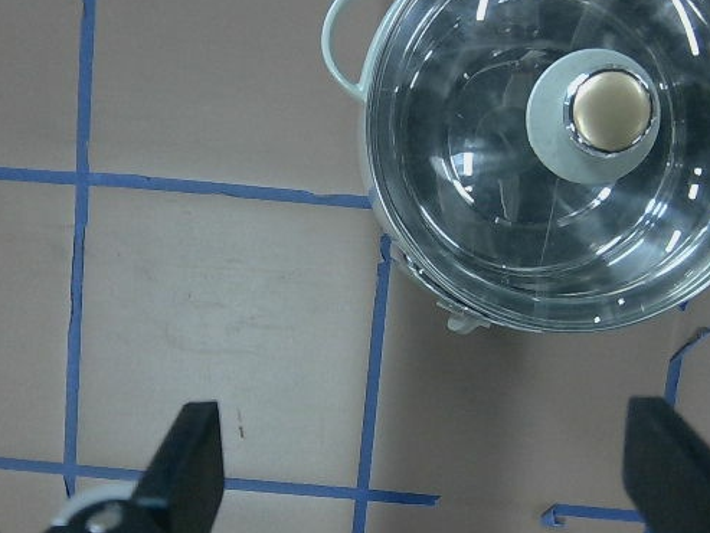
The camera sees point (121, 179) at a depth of 20.5 in.
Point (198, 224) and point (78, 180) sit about 3.8 in from each other.
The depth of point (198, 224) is 20.6 in.
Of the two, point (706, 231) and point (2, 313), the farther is point (2, 313).
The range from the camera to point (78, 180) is 20.5 in.
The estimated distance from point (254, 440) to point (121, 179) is 9.0 in.
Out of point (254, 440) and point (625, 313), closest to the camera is point (625, 313).
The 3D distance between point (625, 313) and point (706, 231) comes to 2.7 in.
